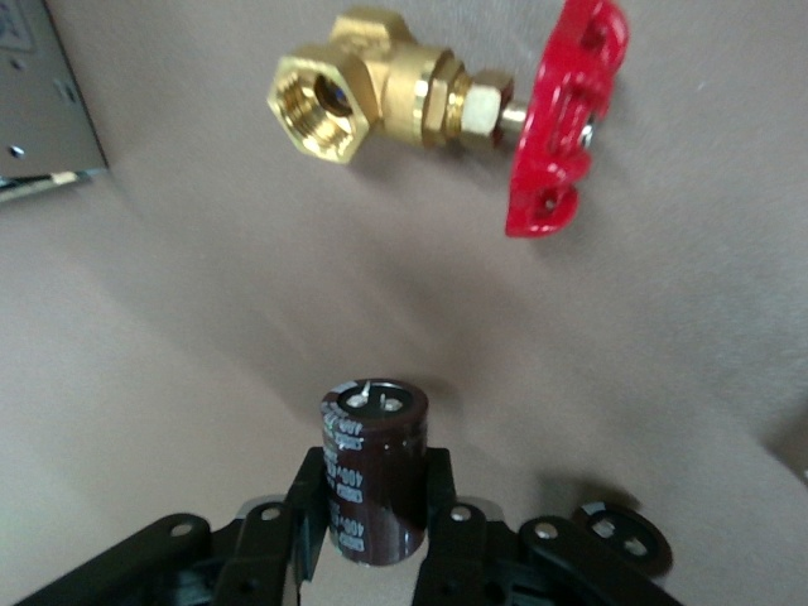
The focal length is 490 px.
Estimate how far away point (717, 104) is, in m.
0.122
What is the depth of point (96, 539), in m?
0.241
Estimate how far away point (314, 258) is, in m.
0.162
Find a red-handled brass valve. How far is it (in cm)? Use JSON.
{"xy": [371, 81], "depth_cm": 11.1}
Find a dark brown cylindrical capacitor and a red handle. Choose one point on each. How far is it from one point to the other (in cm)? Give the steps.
Dark brown cylindrical capacitor: pixel (374, 417), depth ~ 12.7 cm
Red handle: pixel (585, 53), depth ~ 8.8 cm
Gap in the image plane ~ 8.5 cm
Depth gap = 12.7 - 8.8 = 3.9 cm
Total distance = sqrt(gap in the image plane**2 + depth gap**2) = sqrt(8.5**2 + 3.9**2) = 9.4 cm
